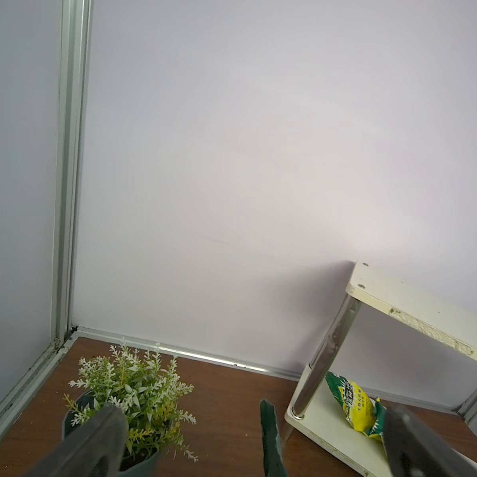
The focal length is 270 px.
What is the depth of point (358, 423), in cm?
54.6
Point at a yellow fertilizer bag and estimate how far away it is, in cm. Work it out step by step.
Pixel: (355, 399)
Edges: (346, 419), (363, 391)
Size in pixels = sqrt((363 - 346)^2 + (419 - 391)^2) = 33 px
True size: about 6.6 cm
Depth = focal length * true size / size in pixels = 270 * 6.6 / 33 = 54.0 cm
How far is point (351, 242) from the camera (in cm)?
59.7
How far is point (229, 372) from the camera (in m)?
0.65
